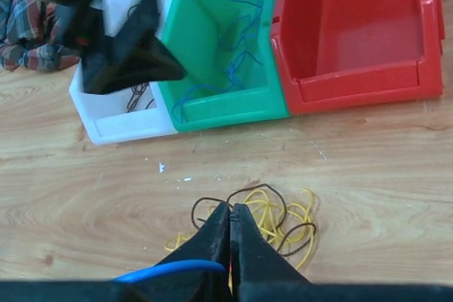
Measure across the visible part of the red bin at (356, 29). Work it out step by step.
Actual span: about 12.4 cm
Opposite edges: (272, 23), (442, 23)
Span in pixels = 442 - 272 = 170 px
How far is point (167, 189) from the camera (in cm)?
42.2
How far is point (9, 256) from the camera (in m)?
0.505
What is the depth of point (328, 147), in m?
0.351
